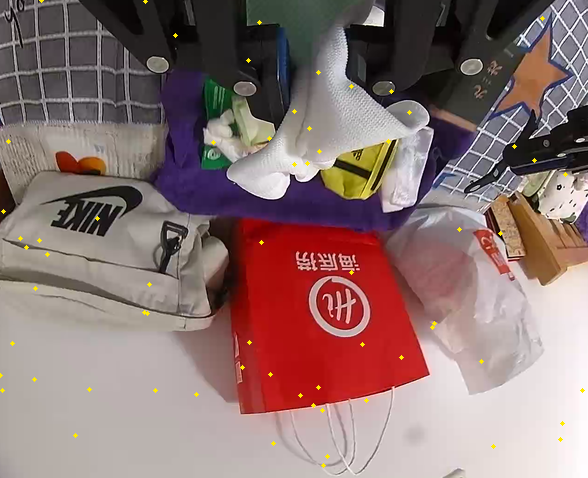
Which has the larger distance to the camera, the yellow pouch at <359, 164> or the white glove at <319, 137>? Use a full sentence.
Ranking the yellow pouch at <359, 164> and the white glove at <319, 137> by depth, the farther comes out as the yellow pouch.

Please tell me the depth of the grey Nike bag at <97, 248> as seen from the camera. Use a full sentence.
The z-distance from the camera to the grey Nike bag at <97, 248> is 26.6 cm.

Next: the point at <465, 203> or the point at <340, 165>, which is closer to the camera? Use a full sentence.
Comparing the point at <465, 203> with the point at <340, 165>, the nearer to the camera is the point at <340, 165>.

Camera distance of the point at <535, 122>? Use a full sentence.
The point at <535, 122> sits 15.5 cm from the camera.

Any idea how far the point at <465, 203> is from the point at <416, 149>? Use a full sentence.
The vector from the point at <465, 203> to the point at <416, 149> has a length of 23.0 cm.

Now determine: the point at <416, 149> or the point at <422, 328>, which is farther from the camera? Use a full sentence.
Between the point at <416, 149> and the point at <422, 328>, the more distant from the lens is the point at <422, 328>.

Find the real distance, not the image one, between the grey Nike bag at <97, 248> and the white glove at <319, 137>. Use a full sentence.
The Euclidean distance from the grey Nike bag at <97, 248> to the white glove at <319, 137> measures 29.2 cm.

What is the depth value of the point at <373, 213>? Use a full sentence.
By my estimate, the point at <373, 213> is 42.3 cm from the camera.

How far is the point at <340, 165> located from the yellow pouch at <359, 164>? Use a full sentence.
The straight-line distance between the point at <340, 165> and the yellow pouch at <359, 164> is 2.2 cm.

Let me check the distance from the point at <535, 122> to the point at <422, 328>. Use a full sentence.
The actual distance between the point at <535, 122> and the point at <422, 328> is close to 43.6 cm.

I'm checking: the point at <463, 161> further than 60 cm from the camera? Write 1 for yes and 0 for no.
0

